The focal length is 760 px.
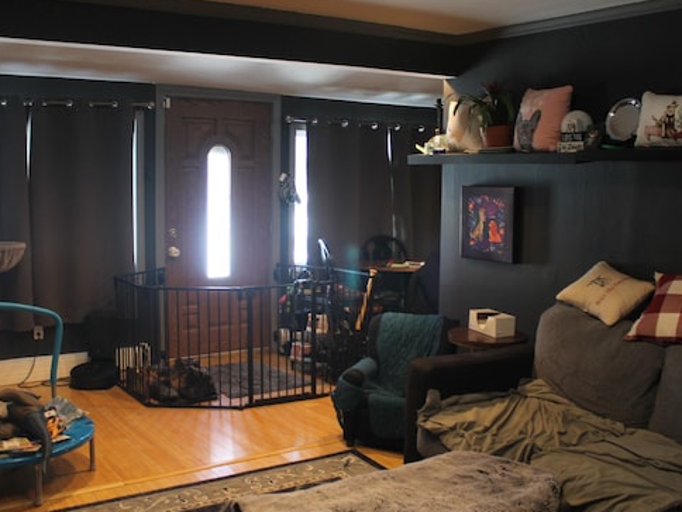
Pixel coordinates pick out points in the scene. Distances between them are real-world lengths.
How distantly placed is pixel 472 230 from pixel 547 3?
139 centimetres

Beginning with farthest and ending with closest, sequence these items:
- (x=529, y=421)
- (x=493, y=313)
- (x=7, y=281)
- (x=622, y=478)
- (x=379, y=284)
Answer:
(x=379, y=284)
(x=7, y=281)
(x=493, y=313)
(x=529, y=421)
(x=622, y=478)

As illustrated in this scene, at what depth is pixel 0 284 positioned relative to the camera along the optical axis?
5.56 m

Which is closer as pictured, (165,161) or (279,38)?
(279,38)

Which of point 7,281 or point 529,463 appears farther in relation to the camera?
point 7,281

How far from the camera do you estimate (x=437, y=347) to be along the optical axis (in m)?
4.47

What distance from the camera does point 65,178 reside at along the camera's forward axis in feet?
19.0

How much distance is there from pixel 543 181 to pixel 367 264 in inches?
113

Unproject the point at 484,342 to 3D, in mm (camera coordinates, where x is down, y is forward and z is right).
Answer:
(459, 4105, 764)

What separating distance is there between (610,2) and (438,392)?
2.08 meters

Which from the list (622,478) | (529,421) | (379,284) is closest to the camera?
(622,478)

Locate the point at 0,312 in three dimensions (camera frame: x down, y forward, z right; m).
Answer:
(0.42, 5.60, -2.51)

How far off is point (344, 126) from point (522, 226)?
2.99 m

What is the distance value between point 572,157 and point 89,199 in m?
3.76

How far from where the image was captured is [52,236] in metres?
5.75

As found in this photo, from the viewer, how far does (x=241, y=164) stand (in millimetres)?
6646

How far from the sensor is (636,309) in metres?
3.60

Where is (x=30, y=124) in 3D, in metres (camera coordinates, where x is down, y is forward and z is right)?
(-0.97, 5.64, -2.31)

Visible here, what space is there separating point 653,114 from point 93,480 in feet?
10.7

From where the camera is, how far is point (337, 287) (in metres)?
6.27

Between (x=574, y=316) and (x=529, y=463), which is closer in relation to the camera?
(x=529, y=463)

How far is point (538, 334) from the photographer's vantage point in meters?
3.97

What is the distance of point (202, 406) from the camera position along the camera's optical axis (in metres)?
5.15
